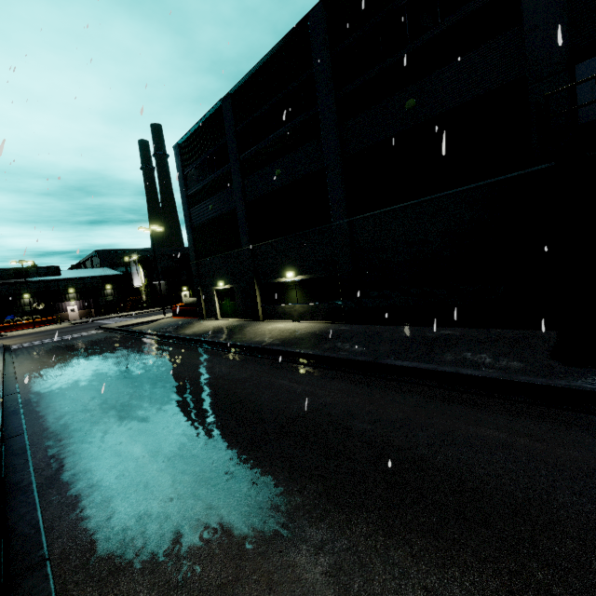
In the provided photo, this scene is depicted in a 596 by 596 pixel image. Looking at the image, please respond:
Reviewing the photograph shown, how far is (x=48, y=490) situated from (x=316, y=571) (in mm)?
4546

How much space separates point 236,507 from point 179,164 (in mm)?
27288

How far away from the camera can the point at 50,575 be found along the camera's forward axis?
3139mm

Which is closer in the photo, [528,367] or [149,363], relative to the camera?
[528,367]

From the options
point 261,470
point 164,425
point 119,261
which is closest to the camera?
point 261,470

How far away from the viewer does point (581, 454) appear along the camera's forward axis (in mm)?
4004

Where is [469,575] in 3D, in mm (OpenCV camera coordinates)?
(1544, 2498, 2678)

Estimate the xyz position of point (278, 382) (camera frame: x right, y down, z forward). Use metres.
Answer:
(-0.53, 2.35, 8.32)

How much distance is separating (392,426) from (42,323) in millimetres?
56858

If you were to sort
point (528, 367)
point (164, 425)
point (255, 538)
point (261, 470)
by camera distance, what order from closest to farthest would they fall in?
1. point (255, 538)
2. point (261, 470)
3. point (164, 425)
4. point (528, 367)

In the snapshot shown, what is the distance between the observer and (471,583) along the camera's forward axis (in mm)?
2615

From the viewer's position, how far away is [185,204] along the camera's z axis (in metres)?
25.5

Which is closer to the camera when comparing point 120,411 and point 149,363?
point 120,411

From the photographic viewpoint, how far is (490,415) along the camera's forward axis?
17.2 feet

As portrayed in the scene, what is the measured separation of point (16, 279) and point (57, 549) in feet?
217

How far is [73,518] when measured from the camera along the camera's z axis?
4.05 metres

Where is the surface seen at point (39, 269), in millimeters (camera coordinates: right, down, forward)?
(-46909, -5156, 54094)

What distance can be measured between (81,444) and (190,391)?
2.76 meters

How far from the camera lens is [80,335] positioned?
1078 inches

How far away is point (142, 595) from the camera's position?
2.88 metres

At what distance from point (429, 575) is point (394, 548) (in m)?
0.38

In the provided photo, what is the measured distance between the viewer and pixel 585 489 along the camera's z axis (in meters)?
3.45
